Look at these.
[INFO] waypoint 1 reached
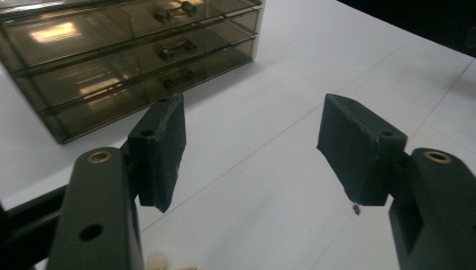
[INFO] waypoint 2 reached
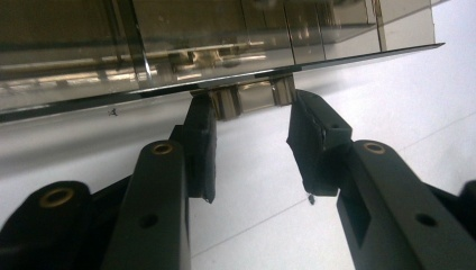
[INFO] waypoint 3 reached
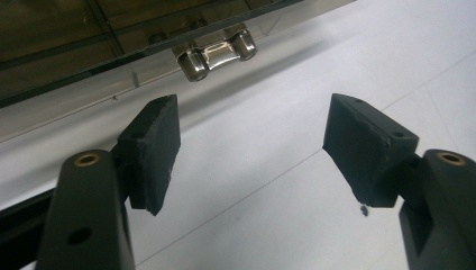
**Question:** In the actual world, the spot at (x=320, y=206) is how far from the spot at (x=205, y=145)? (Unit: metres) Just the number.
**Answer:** 0.091

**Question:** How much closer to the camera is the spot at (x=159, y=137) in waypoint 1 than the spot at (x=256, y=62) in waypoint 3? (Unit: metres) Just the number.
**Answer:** 0.090

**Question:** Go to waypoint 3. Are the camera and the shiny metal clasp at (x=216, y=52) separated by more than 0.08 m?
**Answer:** Yep.

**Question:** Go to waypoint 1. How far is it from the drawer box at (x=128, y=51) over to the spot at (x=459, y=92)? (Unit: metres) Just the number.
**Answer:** 0.411

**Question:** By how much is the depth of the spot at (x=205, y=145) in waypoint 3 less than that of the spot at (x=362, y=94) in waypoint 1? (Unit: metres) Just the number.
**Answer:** 0.147

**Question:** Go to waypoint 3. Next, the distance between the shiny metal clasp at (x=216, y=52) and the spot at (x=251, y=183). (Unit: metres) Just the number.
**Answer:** 0.087

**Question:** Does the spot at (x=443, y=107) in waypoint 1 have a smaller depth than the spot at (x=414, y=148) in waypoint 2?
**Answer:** Nope.

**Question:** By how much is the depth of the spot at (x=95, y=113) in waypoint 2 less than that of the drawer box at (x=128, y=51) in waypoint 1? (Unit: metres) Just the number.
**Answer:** 0.084

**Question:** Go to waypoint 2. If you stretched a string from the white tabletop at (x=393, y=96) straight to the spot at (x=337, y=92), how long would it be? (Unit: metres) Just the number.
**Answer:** 0.078

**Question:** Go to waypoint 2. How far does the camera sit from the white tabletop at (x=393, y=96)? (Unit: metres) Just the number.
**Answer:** 0.224

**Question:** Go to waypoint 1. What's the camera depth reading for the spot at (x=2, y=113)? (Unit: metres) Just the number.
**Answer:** 0.216

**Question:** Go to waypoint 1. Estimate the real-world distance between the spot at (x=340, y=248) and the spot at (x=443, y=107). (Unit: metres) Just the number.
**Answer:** 0.252

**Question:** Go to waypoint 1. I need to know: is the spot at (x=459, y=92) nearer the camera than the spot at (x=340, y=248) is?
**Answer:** Nope.

